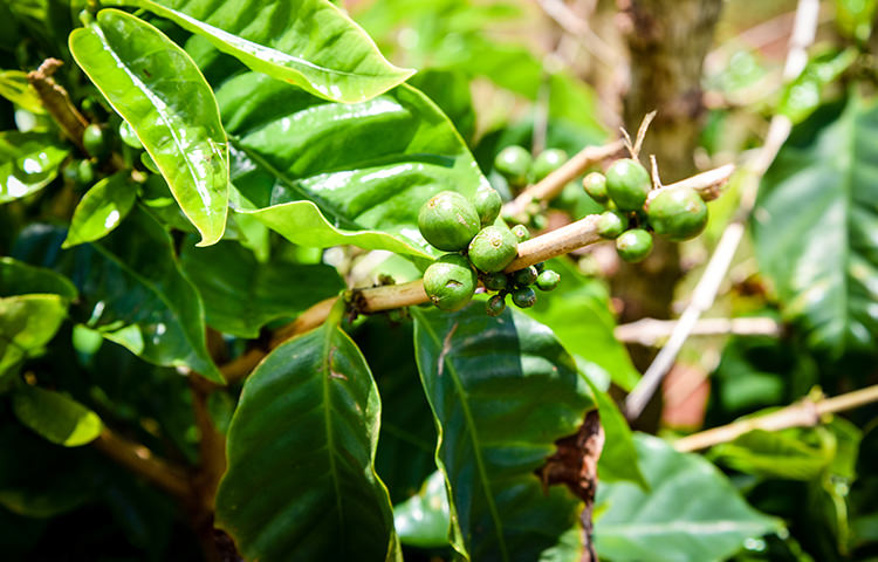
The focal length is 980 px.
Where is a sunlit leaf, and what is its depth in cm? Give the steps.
Pixel: (162, 110)
Endpoints: (101, 12), (225, 225)
Apparent size = sqrt((225 - 101)^2 + (225 - 12)^2) = 246 px
True size ≈ 5.7 cm
Distance from the camera = focal length * true size / apparent size = 980 * 5.7 / 246 = 22.7 cm
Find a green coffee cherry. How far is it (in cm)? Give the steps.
Pixel: (448, 221)
Endpoints: (420, 207), (474, 234)
Apparent size = sqrt((474 - 420)^2 + (234 - 207)^2) = 60 px
True size ≈ 1.3 cm
Distance from the camera = focal length * true size / apparent size = 980 * 1.3 / 60 = 21.2 cm
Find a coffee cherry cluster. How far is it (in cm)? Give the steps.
Pixel: (477, 253)
Endpoints: (427, 201), (527, 307)
Apparent size = sqrt((527 - 427)^2 + (307 - 201)^2) = 146 px
True size ≈ 3.2 cm
Distance from the camera = focal length * true size / apparent size = 980 * 3.2 / 146 = 21.5 cm
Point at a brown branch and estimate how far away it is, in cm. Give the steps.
Pixel: (417, 288)
Endpoints: (220, 369), (733, 169)
Apparent size = sqrt((733 - 220)^2 + (369 - 169)^2) = 551 px
True size ≈ 13.2 cm
Distance from the camera = focal length * true size / apparent size = 980 * 13.2 / 551 = 23.5 cm
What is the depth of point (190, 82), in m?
0.225
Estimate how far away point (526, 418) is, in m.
0.266
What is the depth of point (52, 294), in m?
0.272
